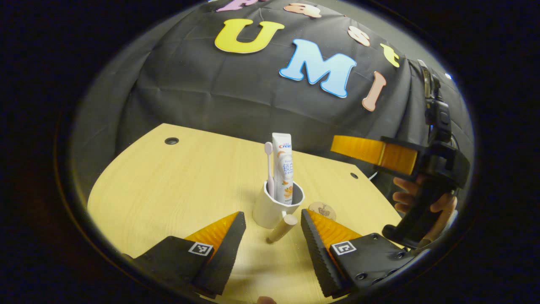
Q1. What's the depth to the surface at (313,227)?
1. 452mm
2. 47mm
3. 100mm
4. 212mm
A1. 3.

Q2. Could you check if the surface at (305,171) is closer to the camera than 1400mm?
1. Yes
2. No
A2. 1.

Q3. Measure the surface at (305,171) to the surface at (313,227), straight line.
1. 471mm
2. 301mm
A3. 1.

